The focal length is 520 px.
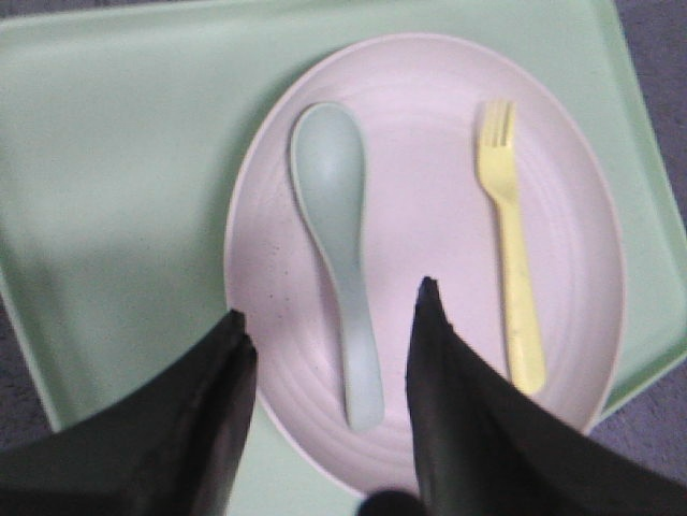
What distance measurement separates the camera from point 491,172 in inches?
11.54

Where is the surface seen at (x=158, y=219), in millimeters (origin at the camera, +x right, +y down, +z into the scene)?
(-77, -6, 219)

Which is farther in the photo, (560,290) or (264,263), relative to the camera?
(560,290)

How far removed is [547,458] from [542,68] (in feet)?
1.024

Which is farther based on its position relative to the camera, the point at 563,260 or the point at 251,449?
the point at 563,260

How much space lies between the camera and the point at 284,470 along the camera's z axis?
22.9cm

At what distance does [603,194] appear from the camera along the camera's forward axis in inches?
11.88

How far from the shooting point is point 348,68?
258 mm

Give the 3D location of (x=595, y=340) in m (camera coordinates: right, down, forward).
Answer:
(0.140, 0.059, 0.297)

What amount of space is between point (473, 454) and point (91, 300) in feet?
0.558

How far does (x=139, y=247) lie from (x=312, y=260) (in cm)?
7.5

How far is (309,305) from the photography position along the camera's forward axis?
242 millimetres

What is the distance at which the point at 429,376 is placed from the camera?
11.0cm

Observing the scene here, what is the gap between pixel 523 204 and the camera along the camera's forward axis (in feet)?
1.017

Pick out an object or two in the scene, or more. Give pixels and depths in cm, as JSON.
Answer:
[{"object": "green spoon", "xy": [338, 226], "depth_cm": 24.6}, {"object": "plate", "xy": [429, 215], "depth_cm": 27.8}, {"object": "fork", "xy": [510, 226], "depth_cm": 29.2}]

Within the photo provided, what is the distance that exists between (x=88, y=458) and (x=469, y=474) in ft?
0.184

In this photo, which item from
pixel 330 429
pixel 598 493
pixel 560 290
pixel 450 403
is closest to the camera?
pixel 598 493

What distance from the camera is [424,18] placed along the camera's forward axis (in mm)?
291
